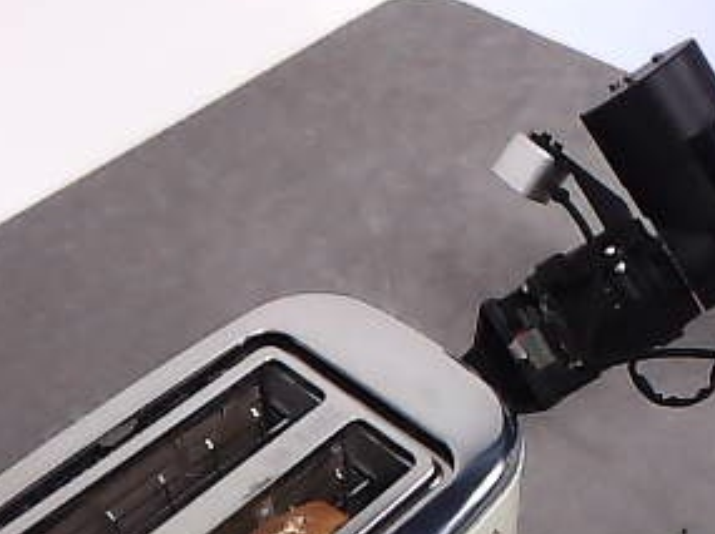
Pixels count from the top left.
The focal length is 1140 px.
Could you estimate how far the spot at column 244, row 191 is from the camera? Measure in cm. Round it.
90 cm

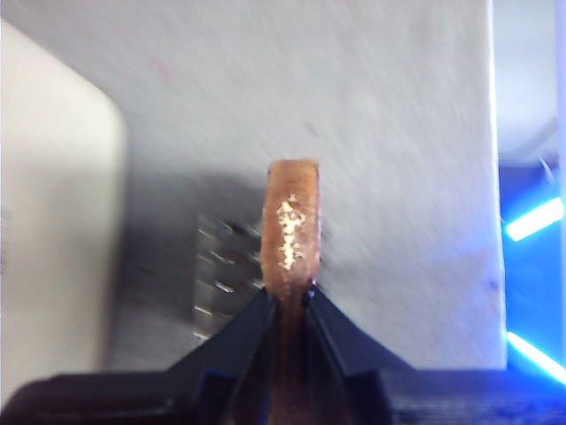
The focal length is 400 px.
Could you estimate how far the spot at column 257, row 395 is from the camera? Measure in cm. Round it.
9 cm

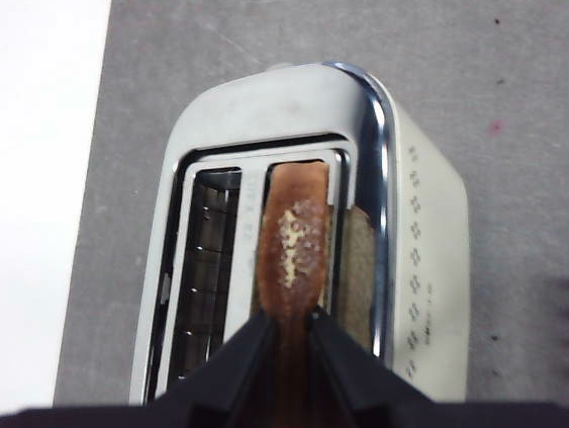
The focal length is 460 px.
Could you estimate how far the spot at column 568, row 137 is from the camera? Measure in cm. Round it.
34 cm

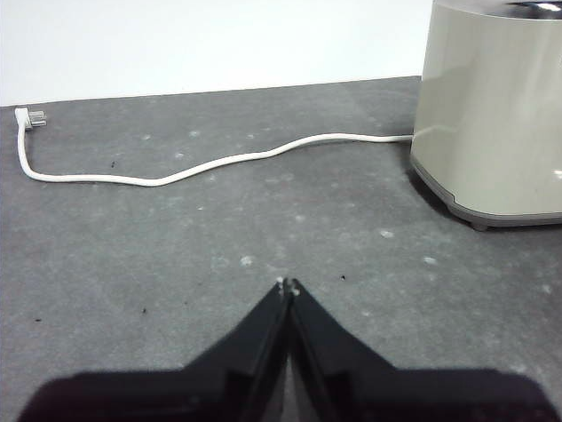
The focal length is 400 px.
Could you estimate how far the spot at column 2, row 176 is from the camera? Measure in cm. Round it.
48 cm

